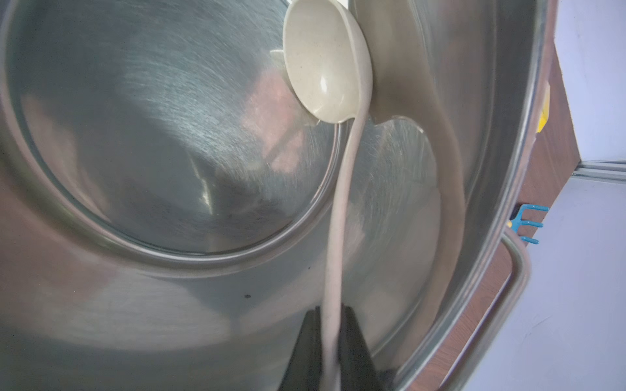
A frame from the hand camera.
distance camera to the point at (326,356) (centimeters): 7
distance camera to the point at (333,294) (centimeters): 9
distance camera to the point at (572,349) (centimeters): 40
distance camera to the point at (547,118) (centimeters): 44
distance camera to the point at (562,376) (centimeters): 38
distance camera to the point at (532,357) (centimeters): 42
